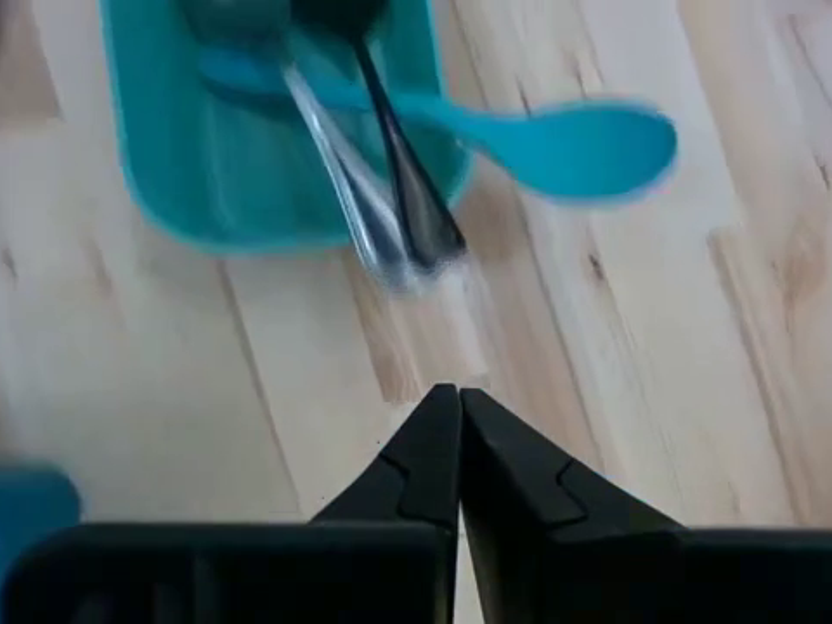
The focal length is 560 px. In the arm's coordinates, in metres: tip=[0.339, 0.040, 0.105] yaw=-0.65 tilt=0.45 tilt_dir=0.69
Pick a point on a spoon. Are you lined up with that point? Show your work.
Spoon: at (586, 149)
Where the gripper would land: (400, 384)
Error right in the picture ~ 0.051 m
Error up in the picture ~ 0.075 m
Picture right, in the arm's axes = (cos(yaw), sin(yaw)) = (cos(-0.65), sin(-0.65)) = (0.796, -0.605)
Picture up, in the arm's axes = (-sin(yaw), cos(yaw)) = (0.605, 0.796)
Move = error right * picture right + error up * picture up = 0.051 * (0.796, -0.605) + 0.075 * (0.605, 0.796) = (0.086, 0.029) m
New position = tip + move = (0.339, 0.040) + (0.086, 0.029) = (0.425, 0.069) m
Distance to move = sqrt(0.086**2 + 0.029**2) = 0.091 m
Lined up (within 0.02 m)? 0.091 >= 0.02, so no
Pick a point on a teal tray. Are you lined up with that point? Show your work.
Teal tray: at (227, 182)
Where the gripper would land: (400, 384)
Error right in the picture ~ -0.069 m
Error up in the picture ~ 0.078 m
Picture right, in the arm's axes = (cos(yaw), sin(yaw)) = (cos(-0.65), sin(-0.65)) = (0.796, -0.605)
Picture up, in the arm's axes = (-sin(yaw), cos(yaw)) = (0.605, 0.796)
Move = error right * picture right + error up * picture up = -0.069 * (0.796, -0.605) + 0.078 * (0.605, 0.796) = (-0.008, 0.104) m
New position = tip + move = (0.339, 0.040) + (-0.008, 0.104) = (0.331, 0.144) m
Distance to move = sqrt((-0.008)**2 + 0.104**2) = 0.104 m
Lined up (within 0.02 m)? 0.104 >= 0.02, so no
